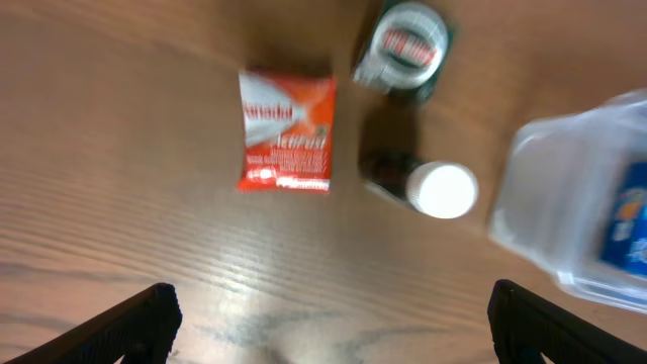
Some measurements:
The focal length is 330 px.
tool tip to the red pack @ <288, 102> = 16.5 cm.
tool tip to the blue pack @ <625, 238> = 33.0 cm.
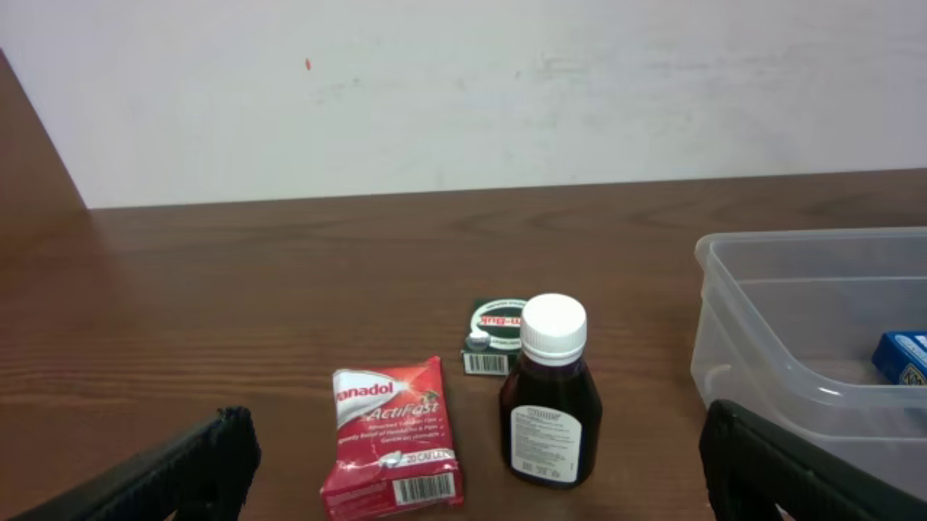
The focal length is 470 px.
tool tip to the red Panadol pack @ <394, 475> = 16.4 cm.
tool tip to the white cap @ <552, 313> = 12.5 cm.
